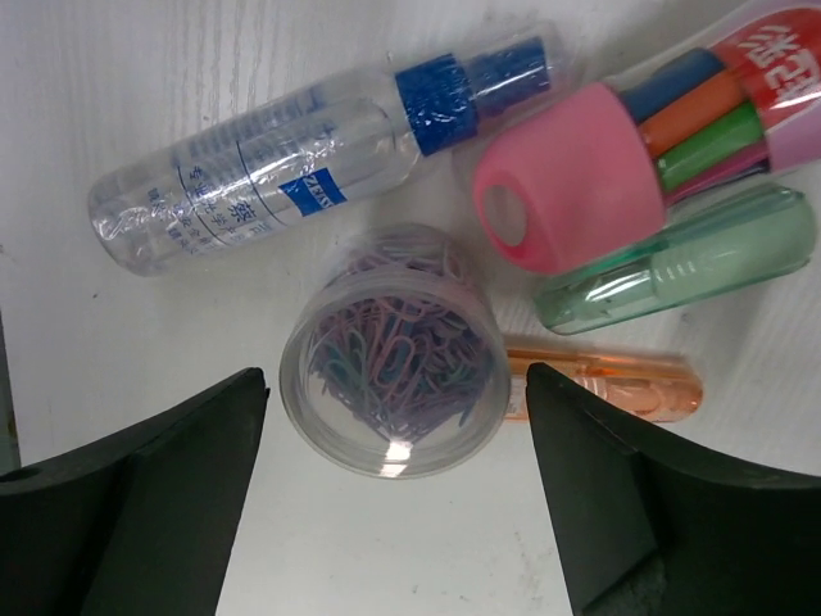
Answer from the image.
<question>Robot, how far forward along the tool axis is the green marker at x=680, y=257 from your fingertips?
[A] 1 cm
[B] 3 cm</question>
<answer>[B] 3 cm</answer>
<question>lateral offset of the green marker at x=680, y=257 from the gripper fingers?
[A] 9 cm to the left
[B] 9 cm to the right</question>
<answer>[B] 9 cm to the right</answer>
<question>Quick sanity check: is the orange marker at x=616, y=386 closer than 3 cm to the end effector tips?
[A] Yes
[B] No</question>
<answer>[B] No</answer>
